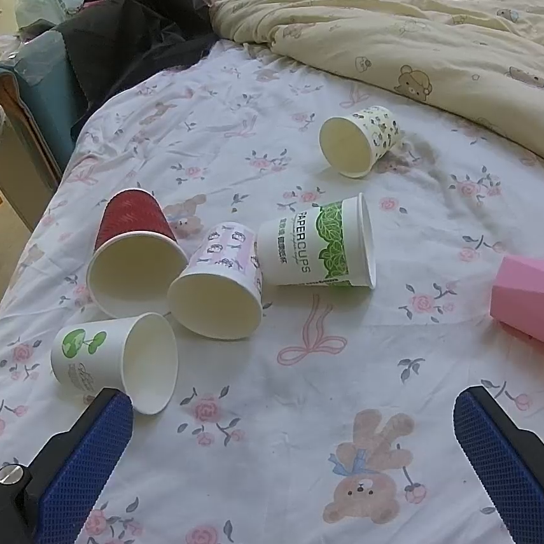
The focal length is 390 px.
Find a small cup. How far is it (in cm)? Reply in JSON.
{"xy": [352, 142], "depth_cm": 38.7}
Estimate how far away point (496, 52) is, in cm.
42.5
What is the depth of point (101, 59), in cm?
65.1
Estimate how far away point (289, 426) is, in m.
0.250
